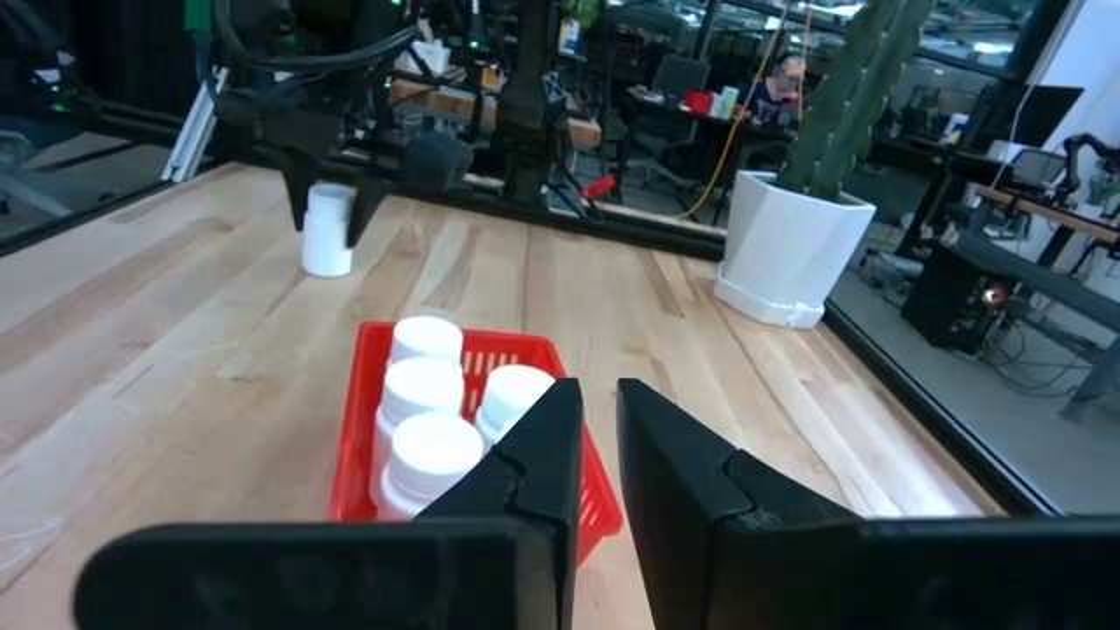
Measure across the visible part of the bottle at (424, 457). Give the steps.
Real span ≈ 4.7 cm
Opposite edges: (377, 504), (462, 420)
Span in the image = √((462 − 377)² + (504 − 420)²) = 120 px
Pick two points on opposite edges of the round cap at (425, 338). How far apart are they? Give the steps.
Real span ≈ 3.5 cm
Opposite edges: (395, 338), (463, 340)
Span in the image = √((463 − 395)² + (340 − 338)²) = 68 px
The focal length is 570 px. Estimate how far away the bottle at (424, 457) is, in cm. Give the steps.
Distance from the camera = focal length × real span ÷ span in the image = 570 × 4.7 ÷ 120 = 22.3 cm
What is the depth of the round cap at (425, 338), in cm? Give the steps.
Distance from the camera = focal length × real span ÷ span in the image = 570 × 3.5 ÷ 68 = 29.3 cm
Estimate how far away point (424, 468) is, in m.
0.217
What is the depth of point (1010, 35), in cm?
342.4
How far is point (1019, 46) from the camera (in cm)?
341.6
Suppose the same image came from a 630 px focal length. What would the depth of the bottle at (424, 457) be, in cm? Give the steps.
Distance from the camera = focal length × real span ÷ span in the image = 630 × 4.7 ÷ 120 = 24.7 cm
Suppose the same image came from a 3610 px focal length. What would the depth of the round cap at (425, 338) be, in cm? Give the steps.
Distance from the camera = focal length × real span ÷ span in the image = 3610 × 3.5 ÷ 68 = 185.8 cm
